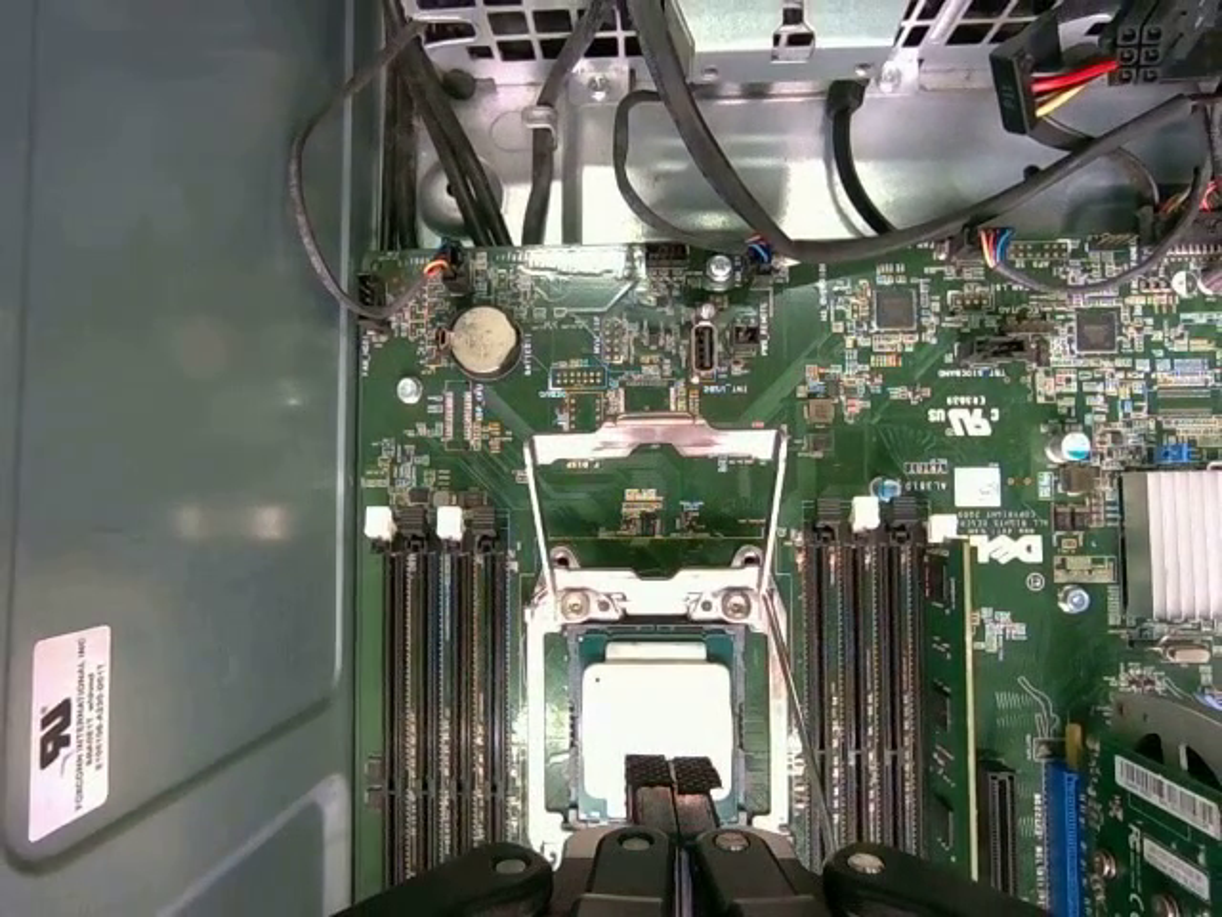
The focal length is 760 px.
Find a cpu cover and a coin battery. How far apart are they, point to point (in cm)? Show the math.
Cpu cover: at (653, 430), depth ≈ 22.3 cm
Coin battery: at (482, 342), depth ≈ 22.4 cm
Gap across the image ≈ 5.7 cm
Depth gap = 22.4 - 22.3 = 0.1 cm
Distance = √(gap across the image² + depth gap²) = √(5.7² + 0.1²) = 5.7 cm
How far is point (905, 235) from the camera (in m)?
0.216
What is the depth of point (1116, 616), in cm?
21.6
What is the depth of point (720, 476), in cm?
22.4
